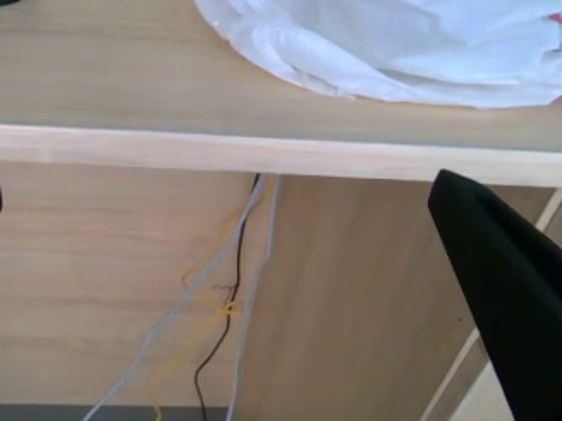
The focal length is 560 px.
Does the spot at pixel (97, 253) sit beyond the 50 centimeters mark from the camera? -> yes
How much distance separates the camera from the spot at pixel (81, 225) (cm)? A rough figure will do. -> 75 centimeters or so.
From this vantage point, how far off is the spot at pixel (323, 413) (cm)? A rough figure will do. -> Around 58 centimeters.
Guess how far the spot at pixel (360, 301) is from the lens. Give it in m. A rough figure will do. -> About 0.50 meters.
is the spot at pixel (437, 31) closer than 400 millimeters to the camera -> yes
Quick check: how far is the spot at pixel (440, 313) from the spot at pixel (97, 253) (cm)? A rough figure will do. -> It comes to 55 centimeters.
